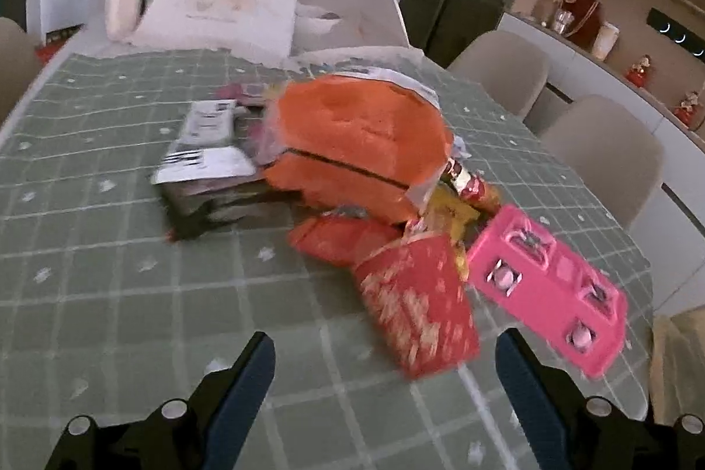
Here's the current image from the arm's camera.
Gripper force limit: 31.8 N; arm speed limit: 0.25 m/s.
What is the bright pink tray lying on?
The checked tablecloth
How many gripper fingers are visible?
Two gripper fingers are visible.
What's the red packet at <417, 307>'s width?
The red packet at <417, 307>: about 57 mm.
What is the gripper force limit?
The gripper force limit is 31.8 N.
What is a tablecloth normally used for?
It is used to cover and protect a table.
